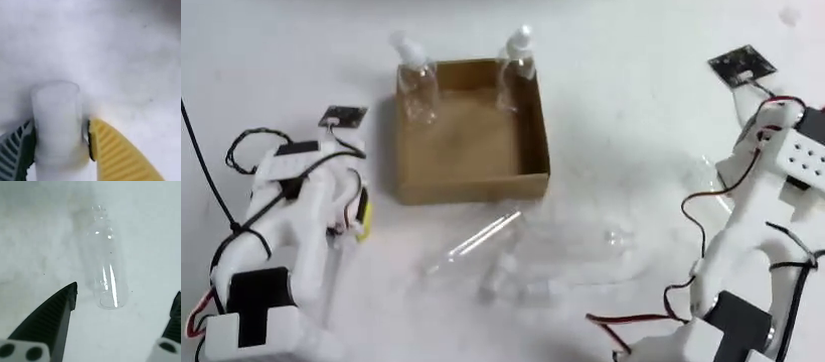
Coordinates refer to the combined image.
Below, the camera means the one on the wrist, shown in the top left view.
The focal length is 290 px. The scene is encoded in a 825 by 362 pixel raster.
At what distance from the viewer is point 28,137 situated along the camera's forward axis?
112 mm

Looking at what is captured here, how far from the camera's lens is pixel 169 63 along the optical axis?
0.391 feet

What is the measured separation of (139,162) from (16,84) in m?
0.057

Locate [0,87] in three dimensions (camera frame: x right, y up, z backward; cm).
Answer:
(-3.7, 0.1, -11.6)

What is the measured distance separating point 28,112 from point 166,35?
0.214 ft

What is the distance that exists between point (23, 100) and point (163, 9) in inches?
2.61

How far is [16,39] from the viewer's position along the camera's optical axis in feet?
0.353

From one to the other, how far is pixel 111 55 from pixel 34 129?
4.5cm

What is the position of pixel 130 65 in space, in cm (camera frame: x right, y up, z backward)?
(1.6, 1.0, -11.8)

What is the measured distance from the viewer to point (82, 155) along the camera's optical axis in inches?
4.71

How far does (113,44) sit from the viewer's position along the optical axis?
11.3 cm

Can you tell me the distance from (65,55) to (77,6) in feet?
0.063

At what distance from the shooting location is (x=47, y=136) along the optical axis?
4.51 inches

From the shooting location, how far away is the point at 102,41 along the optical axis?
0.112 m

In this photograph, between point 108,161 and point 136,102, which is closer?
point 108,161

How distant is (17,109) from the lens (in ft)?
0.397

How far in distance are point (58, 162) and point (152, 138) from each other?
0.150 feet

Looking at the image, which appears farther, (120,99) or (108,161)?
(120,99)

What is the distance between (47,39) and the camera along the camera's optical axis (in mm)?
109

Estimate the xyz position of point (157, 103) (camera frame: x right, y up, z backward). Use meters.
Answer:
(0.029, -0.006, -0.127)
